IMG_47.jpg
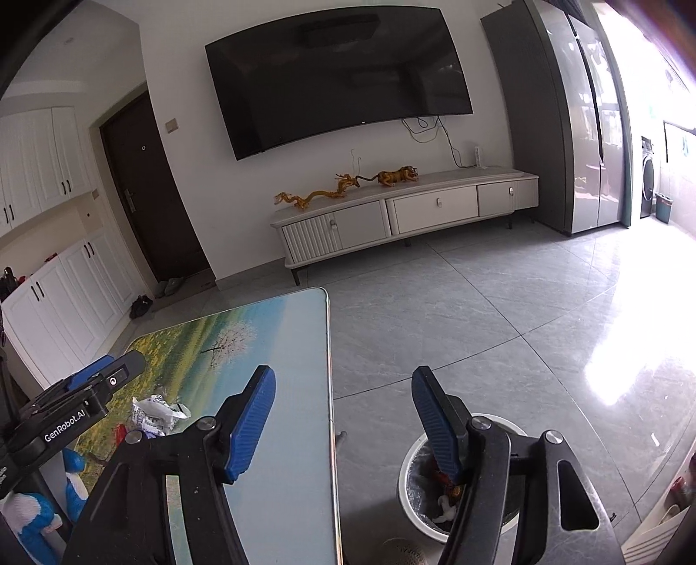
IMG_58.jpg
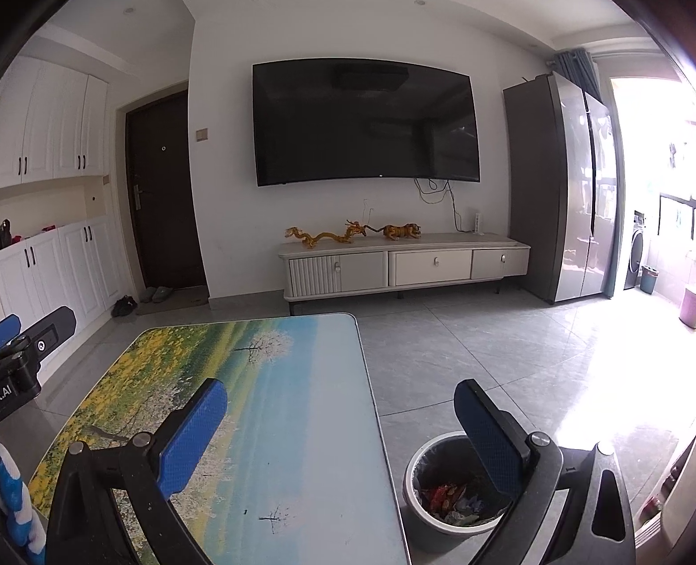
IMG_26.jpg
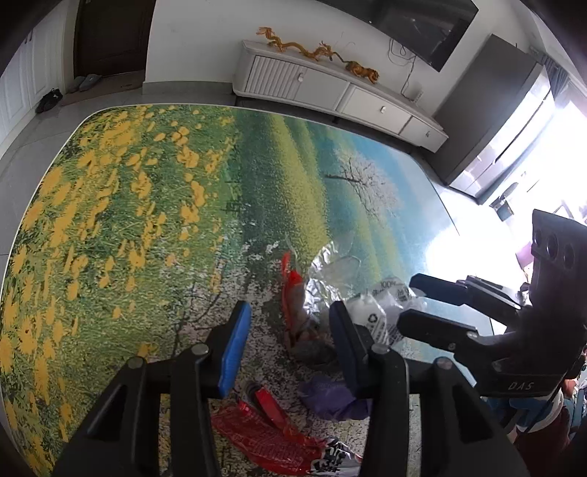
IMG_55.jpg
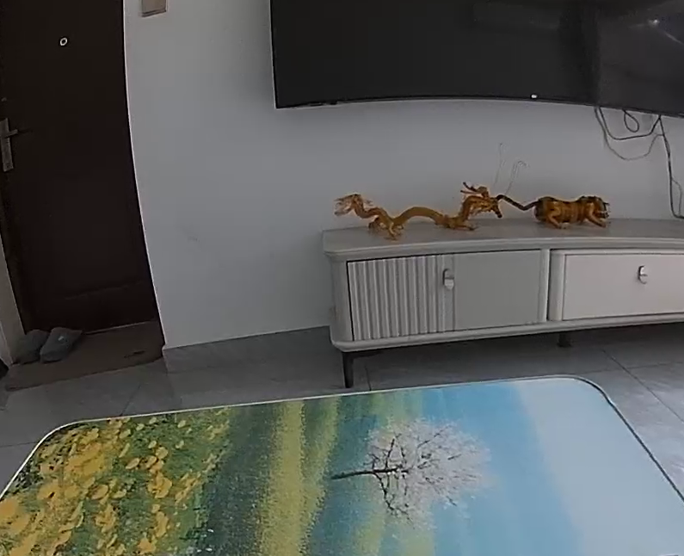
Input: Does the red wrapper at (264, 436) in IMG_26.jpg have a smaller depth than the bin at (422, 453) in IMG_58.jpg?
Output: yes
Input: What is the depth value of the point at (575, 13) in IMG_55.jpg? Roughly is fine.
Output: 148 cm
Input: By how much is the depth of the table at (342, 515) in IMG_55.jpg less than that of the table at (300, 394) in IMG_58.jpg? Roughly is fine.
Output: 5 cm
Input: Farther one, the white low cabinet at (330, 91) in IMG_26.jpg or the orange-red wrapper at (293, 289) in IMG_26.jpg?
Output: the white low cabinet
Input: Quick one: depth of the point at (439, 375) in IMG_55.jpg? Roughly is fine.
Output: 152 cm
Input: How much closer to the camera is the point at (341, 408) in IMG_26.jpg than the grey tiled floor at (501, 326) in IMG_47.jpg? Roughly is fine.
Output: 82 cm
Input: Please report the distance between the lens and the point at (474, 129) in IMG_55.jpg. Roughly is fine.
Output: 162 cm
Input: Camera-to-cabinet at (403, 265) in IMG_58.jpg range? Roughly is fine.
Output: 167 cm
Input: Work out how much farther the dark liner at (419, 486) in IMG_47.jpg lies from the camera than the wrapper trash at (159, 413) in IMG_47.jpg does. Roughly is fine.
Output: 10 cm
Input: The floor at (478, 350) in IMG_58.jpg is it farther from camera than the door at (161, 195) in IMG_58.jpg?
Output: no
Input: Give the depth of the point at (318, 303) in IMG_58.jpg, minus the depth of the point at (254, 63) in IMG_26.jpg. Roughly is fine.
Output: 100 cm
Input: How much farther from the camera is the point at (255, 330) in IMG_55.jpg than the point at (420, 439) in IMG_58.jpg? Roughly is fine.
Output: 100 cm
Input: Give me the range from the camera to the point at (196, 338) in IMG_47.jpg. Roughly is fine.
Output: 50 cm
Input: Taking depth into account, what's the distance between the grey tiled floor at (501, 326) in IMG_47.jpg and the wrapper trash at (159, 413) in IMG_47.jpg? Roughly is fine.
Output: 109 cm
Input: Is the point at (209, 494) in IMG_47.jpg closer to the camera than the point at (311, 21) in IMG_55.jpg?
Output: yes
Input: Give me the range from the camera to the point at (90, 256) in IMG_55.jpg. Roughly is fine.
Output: 228 cm
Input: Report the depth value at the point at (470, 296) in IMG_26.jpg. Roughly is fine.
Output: 14 cm
